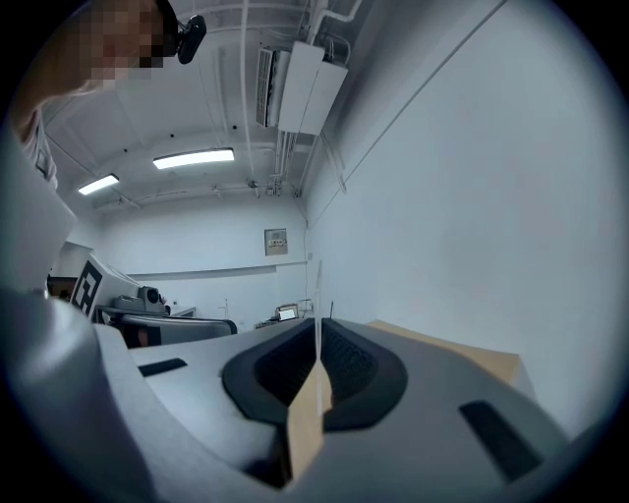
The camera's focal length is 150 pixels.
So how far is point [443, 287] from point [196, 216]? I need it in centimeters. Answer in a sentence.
As the crow flies, point [443, 287] to point [196, 216] is 377 centimetres.
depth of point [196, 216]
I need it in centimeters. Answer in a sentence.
Point [196, 216] sits 250 centimetres from the camera.
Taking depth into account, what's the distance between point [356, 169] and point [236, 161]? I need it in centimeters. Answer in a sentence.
A straight line from point [356, 169] to point [236, 161] would be 212 centimetres long.
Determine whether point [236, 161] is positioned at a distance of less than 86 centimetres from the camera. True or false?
False
